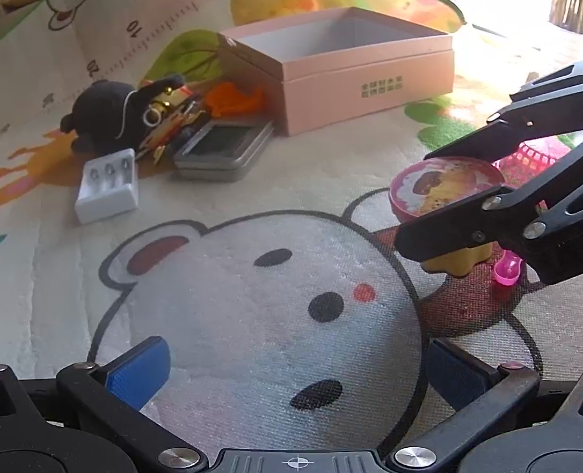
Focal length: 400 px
Find the distance between the point at [111, 60] and the camera. Give it in meters.
Its depth is about 0.566 m.
Find the distance between the point at [43, 308] and the camera. Give it in meters.
Its depth is about 0.208 m.
Find the distance between the point at [454, 447] and the camera. Give it in meters.
Its depth is about 0.061 m.
Find the distance between the point at [362, 388] and the camera. Give it in meters.
Its depth is about 0.159 m.
Find the distance between the point at [478, 429] and the camera. Give it in meters.
Its depth is about 0.065 m.
Find the distance between the point at [348, 403] and the camera. Give it in meters.
Its depth is about 0.154 m.
What's the camera depth reading for the point at [219, 258], in meters?
The depth is 0.231 m.
